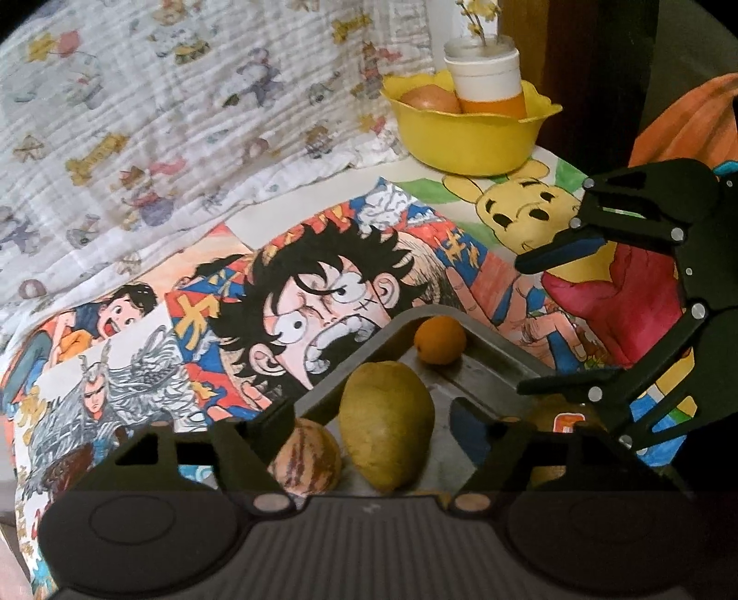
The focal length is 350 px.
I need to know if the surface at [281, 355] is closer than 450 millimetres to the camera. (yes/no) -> yes
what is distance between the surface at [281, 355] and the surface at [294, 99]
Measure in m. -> 0.280
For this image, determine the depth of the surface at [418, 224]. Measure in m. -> 0.307
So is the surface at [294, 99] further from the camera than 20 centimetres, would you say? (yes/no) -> yes
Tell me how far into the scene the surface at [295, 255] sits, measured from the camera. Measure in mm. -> 307
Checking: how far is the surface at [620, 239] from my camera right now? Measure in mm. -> 140
